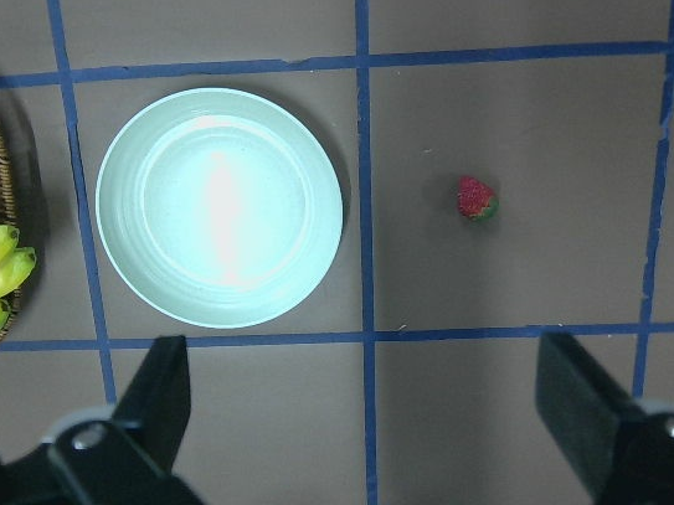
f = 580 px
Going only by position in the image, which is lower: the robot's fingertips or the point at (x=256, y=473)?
the point at (x=256, y=473)
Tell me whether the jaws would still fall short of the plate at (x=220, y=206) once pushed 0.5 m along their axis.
nope
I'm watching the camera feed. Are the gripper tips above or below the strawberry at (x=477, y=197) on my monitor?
below
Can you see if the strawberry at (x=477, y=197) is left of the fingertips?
nope
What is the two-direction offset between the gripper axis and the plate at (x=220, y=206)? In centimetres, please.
left: 10.1 cm, down: 2.8 cm
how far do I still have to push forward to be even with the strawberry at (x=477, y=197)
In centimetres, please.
29.8 cm
